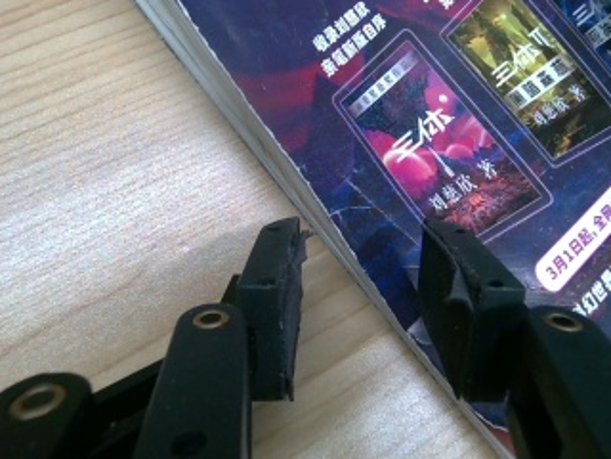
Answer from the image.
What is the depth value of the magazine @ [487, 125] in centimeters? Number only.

11.3

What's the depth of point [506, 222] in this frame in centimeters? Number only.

10.5

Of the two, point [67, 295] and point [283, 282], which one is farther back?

point [67, 295]

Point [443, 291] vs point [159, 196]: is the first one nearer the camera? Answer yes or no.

yes

